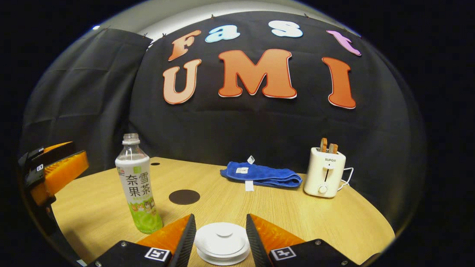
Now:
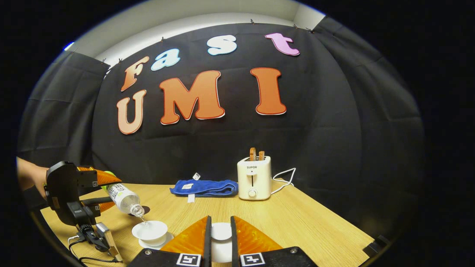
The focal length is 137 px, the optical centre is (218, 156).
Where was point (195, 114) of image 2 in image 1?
[262, 90]
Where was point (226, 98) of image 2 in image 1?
[297, 79]
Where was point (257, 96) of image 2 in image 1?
[330, 85]
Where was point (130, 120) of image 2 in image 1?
[178, 89]
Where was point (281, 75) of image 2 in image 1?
[351, 70]
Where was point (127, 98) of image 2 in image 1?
[176, 68]
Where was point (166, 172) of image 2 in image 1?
[215, 150]
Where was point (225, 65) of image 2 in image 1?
[294, 48]
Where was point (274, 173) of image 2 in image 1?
hidden
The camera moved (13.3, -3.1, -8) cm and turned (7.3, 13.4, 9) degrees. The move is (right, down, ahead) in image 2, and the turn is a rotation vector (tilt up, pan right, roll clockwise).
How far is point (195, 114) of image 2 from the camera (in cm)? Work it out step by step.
In image 1: (262, 90)
Lens distortion: too large to triangulate
Estimated depth ≈ 66.3 cm
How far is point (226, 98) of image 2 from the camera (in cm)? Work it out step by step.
In image 1: (297, 79)
Lens distortion: too large to triangulate
Estimated depth ≈ 61.6 cm
